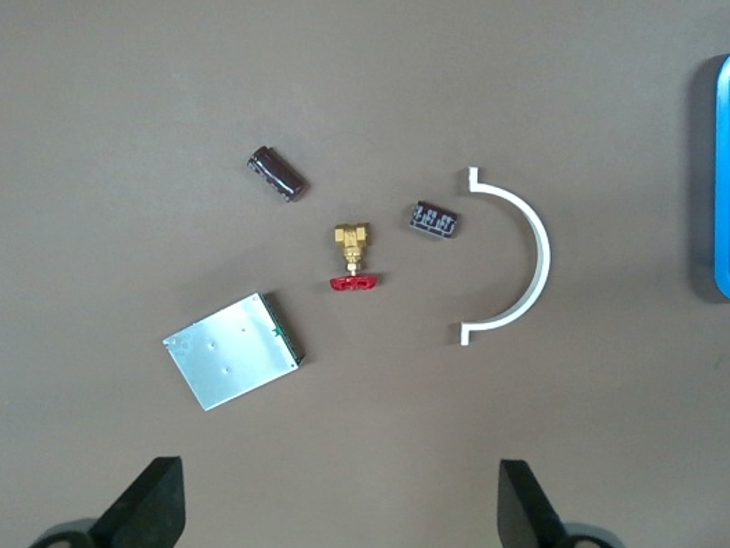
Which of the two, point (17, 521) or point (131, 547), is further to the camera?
point (17, 521)

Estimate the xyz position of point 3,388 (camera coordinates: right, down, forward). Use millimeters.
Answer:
(-467, 148, 690)

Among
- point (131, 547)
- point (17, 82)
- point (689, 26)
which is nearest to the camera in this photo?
point (131, 547)

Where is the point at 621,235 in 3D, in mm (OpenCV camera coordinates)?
(287, -43, 592)

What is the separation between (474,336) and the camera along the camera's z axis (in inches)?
24.69

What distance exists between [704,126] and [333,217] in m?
0.412

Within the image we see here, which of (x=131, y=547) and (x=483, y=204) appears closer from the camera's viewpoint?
(x=131, y=547)

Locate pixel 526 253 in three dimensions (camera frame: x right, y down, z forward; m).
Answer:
(0.183, -0.023, 0.604)

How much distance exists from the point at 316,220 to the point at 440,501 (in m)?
0.386

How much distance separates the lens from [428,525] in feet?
2.222

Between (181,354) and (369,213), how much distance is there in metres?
0.271

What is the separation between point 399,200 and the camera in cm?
60.6

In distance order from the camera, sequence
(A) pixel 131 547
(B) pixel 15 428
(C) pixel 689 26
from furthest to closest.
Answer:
1. (B) pixel 15 428
2. (C) pixel 689 26
3. (A) pixel 131 547

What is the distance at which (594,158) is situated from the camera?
579mm

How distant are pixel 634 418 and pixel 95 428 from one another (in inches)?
26.60

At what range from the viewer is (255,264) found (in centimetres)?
63.3

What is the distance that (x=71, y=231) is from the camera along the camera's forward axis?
64.4 cm

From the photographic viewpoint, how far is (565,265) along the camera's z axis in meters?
0.603

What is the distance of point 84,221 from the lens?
2.100 feet

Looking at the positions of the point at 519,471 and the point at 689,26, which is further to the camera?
the point at 689,26

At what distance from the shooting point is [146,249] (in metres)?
0.641

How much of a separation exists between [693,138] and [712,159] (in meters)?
0.031

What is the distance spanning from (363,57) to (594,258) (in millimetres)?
339
